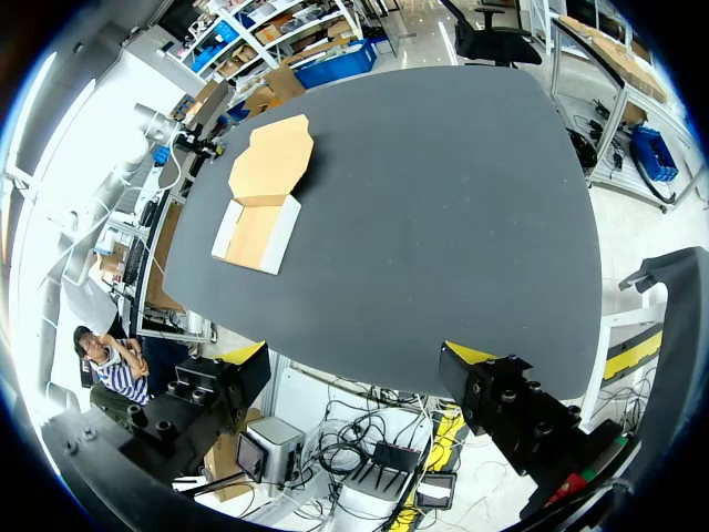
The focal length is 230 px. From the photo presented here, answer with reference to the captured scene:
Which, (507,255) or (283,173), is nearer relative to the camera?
(507,255)

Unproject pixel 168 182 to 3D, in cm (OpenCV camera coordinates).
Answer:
(-153.9, -68.8, 135.0)

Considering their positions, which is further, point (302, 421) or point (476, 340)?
point (302, 421)

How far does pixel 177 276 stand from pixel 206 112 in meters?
1.962

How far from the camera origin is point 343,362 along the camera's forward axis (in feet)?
1.026

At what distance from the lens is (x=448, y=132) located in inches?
13.46

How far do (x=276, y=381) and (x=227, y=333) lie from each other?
602 millimetres

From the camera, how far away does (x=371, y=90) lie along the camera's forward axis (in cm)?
45.9

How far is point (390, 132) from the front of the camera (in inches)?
15.42

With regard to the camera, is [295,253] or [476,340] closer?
[476,340]

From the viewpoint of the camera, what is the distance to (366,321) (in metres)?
0.316

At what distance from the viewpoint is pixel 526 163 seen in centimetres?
27.0

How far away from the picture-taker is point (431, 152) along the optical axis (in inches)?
13.58

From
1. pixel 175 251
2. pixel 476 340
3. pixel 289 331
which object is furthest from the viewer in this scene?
pixel 175 251

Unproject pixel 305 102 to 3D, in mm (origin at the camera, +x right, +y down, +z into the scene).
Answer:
(-156, -492, 562)

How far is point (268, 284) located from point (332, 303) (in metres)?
0.144

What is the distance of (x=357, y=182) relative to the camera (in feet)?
1.275

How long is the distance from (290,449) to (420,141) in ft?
4.227

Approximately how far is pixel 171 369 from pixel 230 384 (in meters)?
1.747

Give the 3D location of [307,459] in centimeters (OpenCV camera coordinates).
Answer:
(-24.8, 96.1, 84.8)

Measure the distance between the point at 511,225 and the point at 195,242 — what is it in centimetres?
78.3

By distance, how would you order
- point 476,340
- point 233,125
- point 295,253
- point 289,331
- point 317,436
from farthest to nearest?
point 233,125
point 317,436
point 295,253
point 289,331
point 476,340

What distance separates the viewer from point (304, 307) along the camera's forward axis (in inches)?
14.35
